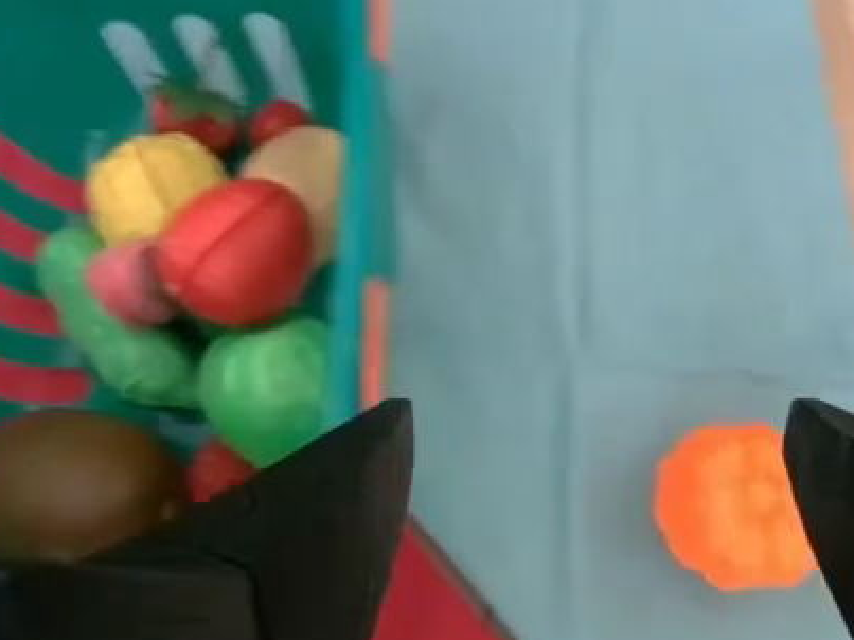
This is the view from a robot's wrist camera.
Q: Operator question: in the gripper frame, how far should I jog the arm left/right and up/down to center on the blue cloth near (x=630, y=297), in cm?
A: 3.1 cm right, 2.8 cm down.
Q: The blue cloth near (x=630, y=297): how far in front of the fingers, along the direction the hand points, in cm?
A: Roughly 15.5 cm.
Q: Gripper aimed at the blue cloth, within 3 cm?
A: No.
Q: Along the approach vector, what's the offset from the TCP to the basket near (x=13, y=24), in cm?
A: Roughly 16.1 cm.
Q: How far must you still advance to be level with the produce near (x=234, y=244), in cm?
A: Roughly 10.2 cm.
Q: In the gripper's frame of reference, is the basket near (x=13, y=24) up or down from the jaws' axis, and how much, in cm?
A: 7.0 cm up.
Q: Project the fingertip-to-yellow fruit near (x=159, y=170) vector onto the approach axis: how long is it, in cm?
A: Roughly 14.1 cm.
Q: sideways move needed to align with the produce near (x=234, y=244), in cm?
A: 9.6 cm left.
